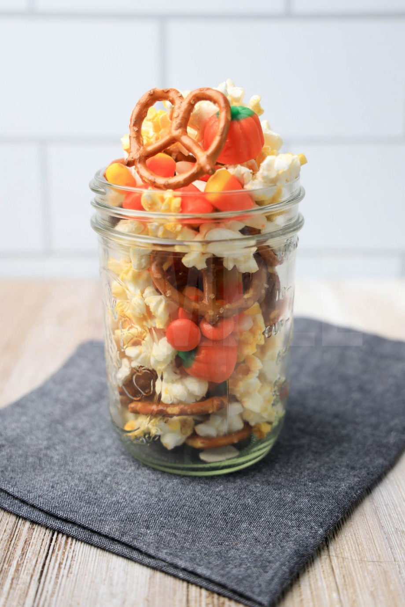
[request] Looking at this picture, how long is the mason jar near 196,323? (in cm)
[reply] Looks like 11.8 cm.
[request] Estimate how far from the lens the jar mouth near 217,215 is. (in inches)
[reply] Estimated at 14.3 in.
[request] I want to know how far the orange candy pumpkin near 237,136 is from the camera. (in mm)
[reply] The orange candy pumpkin near 237,136 sits about 364 mm away.
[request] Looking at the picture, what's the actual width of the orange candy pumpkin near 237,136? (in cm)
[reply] It measures about 2.4 cm.
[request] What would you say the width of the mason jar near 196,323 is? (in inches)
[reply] I'd say 3.1 in.
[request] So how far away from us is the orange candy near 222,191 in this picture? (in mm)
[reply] Maybe 362 mm.
